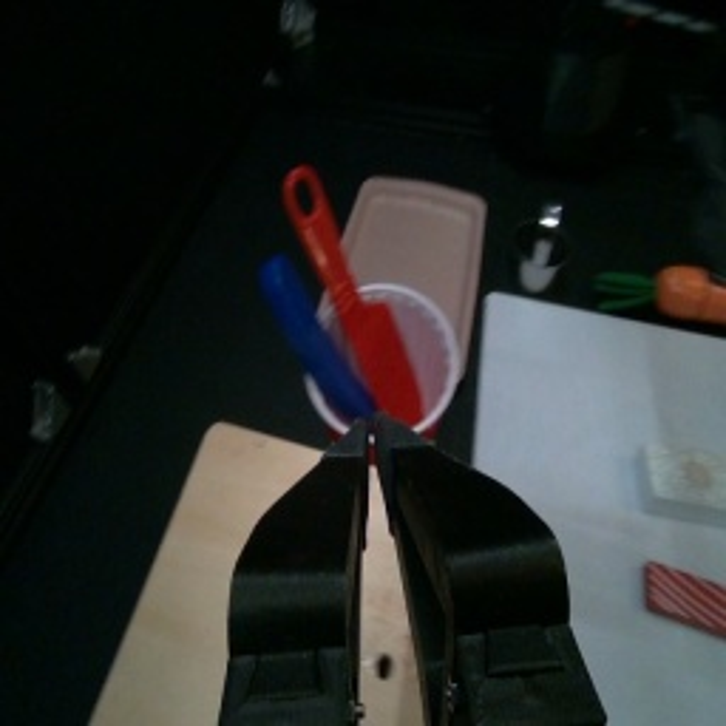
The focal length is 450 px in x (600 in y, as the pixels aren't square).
Along the viewing direction, how far away is point <472, 75>? A rough figure will do. Somewhere near 664 millimetres.
how about point <77, 540>, is it farther than 600 millimetres from the camera
Reply YES or NO. NO
Give the depth of point <63, 670> relative to the camera. A rough figure will do. I'd say 333 millimetres.
Give the depth of point <163, 347> relative to the camera. A rough figure will do. Close to 465 millimetres.
